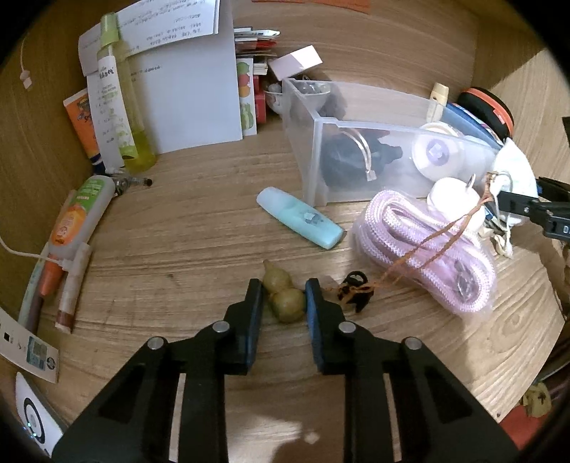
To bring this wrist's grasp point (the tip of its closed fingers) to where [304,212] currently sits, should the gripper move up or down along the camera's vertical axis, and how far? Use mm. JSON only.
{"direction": "up", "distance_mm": 47}

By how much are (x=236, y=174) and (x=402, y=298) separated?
18.5 cm

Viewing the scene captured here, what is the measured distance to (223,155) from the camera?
0.791 ft

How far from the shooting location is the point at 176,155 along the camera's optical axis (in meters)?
0.251

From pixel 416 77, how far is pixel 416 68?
0.022m

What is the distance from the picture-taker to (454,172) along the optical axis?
16.5cm

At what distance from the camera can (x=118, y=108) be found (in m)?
0.161

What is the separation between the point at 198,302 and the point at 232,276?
0.029 metres

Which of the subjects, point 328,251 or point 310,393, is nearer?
point 310,393

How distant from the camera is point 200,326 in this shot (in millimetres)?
114

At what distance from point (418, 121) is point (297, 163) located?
9.02 inches

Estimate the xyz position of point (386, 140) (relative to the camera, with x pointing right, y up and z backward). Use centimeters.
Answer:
(7.2, 6.3, -13.4)

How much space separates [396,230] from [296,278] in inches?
3.06

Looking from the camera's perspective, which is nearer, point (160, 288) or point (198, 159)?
point (160, 288)

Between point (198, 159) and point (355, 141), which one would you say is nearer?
point (355, 141)

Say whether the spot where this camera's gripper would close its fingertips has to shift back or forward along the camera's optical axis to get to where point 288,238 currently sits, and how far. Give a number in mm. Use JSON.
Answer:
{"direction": "forward", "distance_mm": 28}

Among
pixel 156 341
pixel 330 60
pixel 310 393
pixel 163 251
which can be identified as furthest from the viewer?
pixel 330 60

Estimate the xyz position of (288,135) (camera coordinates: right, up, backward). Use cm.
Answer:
(0.5, 12.1, -26.2)

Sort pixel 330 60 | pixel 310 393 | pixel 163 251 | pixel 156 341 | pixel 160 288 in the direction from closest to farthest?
1. pixel 156 341
2. pixel 310 393
3. pixel 160 288
4. pixel 163 251
5. pixel 330 60

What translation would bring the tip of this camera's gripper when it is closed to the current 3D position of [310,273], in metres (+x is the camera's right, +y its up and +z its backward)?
(0.017, 0.007, -0.009)

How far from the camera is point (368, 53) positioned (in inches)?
11.20

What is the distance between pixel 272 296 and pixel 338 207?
0.098m

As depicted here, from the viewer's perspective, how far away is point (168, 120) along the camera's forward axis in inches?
8.92

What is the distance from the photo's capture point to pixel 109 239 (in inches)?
6.14

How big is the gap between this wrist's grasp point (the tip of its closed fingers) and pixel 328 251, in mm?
42

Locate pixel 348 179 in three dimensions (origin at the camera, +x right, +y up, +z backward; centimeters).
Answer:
(4.9, 3.9, -16.1)

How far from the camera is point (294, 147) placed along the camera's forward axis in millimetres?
227
